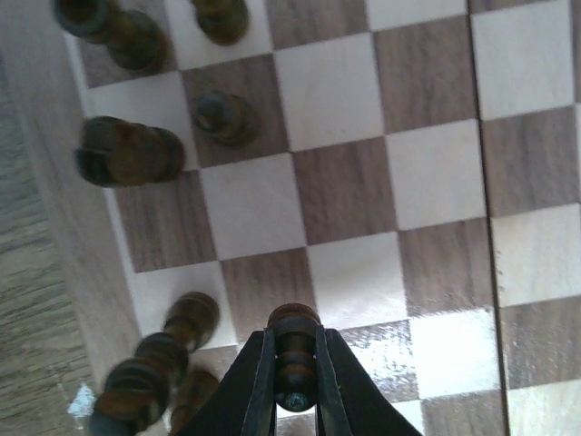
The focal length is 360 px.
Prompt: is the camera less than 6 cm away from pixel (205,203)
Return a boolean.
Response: False

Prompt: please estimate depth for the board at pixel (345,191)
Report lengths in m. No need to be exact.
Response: 0.11 m

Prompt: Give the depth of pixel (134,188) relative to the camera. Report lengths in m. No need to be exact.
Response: 0.12 m

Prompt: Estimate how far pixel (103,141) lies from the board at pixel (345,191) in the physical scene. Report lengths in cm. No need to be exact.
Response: 7 cm

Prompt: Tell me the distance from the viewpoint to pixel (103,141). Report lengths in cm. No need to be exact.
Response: 8 cm

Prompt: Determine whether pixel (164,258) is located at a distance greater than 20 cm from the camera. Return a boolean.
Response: False

